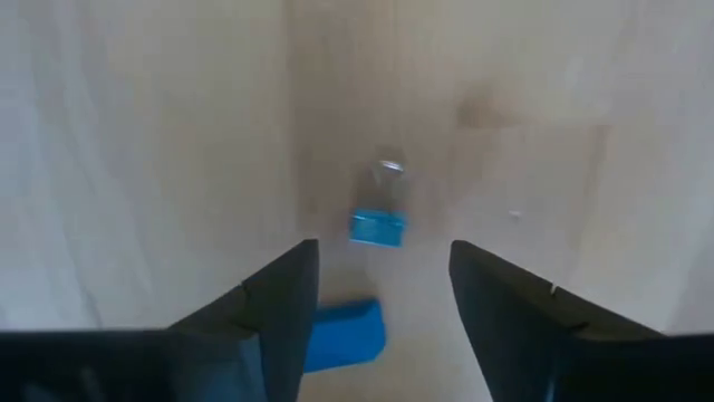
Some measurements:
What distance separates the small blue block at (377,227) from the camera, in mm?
113 mm
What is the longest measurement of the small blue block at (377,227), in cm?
1.7 cm
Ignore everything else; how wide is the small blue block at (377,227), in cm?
1.0 cm
